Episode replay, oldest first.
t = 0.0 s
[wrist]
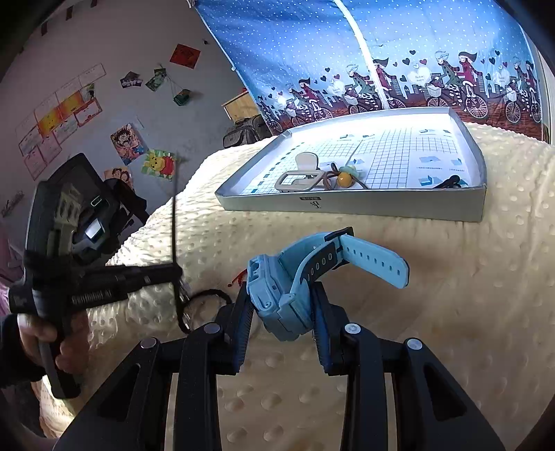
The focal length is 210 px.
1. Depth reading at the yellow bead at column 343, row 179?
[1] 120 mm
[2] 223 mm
2
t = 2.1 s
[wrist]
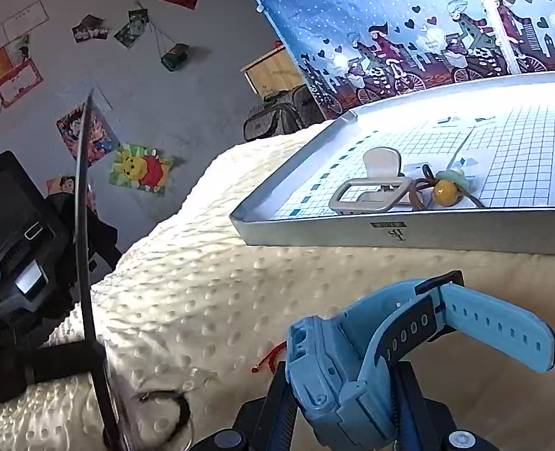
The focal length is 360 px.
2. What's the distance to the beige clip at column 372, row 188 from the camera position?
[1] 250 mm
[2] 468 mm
1
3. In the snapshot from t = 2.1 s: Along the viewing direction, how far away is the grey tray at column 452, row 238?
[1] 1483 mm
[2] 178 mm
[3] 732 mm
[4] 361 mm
2
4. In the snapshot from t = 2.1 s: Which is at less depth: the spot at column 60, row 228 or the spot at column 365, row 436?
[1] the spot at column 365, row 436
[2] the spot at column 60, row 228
1
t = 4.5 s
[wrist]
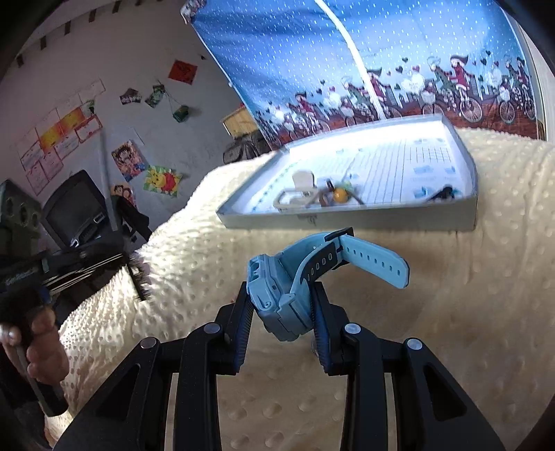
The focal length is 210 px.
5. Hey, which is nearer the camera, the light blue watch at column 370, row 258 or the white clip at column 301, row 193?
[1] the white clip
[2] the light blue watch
2
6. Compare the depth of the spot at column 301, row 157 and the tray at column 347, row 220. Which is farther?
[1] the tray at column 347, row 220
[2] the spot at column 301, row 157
2
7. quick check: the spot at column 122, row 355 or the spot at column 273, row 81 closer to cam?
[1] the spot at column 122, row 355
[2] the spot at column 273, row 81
1
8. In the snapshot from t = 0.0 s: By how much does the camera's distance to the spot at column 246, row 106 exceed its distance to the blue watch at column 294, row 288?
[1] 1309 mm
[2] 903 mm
1
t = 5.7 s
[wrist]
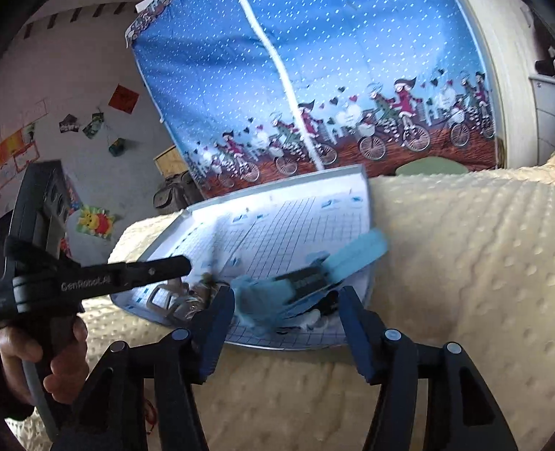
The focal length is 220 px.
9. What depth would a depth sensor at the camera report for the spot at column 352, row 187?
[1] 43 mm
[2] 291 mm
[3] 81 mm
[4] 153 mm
2
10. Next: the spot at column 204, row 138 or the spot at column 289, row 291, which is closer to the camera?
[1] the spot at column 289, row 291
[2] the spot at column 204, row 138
1
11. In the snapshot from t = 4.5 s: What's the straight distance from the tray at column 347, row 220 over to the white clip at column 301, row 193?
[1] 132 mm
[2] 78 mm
2
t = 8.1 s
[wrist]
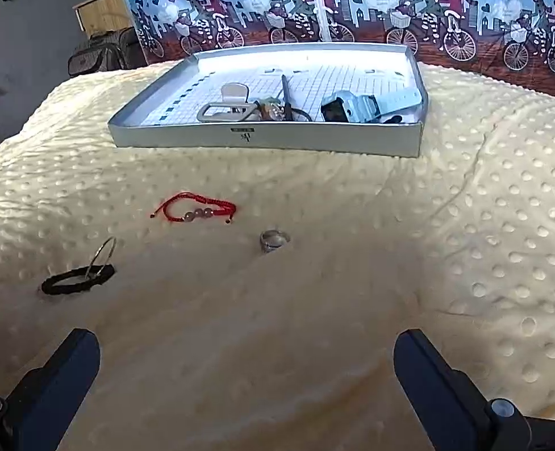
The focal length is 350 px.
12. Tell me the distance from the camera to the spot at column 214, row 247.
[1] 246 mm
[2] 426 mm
1
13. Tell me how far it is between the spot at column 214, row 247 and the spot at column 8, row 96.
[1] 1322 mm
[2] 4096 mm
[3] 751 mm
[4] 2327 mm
4
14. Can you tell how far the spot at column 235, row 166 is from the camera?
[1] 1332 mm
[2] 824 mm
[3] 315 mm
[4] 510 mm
3
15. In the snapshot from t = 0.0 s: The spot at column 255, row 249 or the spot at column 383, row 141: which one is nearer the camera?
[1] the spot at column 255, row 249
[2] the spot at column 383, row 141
1
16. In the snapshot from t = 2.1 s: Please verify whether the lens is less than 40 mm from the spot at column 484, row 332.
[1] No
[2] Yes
1
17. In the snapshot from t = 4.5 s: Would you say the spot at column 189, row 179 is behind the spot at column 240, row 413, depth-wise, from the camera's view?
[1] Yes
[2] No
1
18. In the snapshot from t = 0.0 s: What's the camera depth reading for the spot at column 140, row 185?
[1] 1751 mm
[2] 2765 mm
1
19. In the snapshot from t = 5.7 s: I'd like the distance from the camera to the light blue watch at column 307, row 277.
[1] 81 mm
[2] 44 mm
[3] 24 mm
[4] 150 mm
4
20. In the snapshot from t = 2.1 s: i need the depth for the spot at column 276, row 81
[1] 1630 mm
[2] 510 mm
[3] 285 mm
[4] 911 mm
1
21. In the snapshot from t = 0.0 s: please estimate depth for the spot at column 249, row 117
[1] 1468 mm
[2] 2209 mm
1
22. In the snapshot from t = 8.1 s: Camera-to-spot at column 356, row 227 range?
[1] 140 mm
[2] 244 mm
2
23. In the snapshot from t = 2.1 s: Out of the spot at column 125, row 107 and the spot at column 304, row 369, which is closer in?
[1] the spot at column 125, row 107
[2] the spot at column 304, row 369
2
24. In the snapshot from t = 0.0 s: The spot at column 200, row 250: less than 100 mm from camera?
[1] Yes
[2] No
2
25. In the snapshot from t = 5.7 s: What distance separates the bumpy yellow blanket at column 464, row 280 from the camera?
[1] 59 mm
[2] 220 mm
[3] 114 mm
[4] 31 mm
3
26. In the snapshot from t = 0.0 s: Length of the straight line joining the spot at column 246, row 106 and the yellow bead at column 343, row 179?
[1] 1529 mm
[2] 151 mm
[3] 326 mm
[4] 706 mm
1
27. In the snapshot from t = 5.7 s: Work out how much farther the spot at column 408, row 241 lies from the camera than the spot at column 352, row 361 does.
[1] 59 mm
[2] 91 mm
1
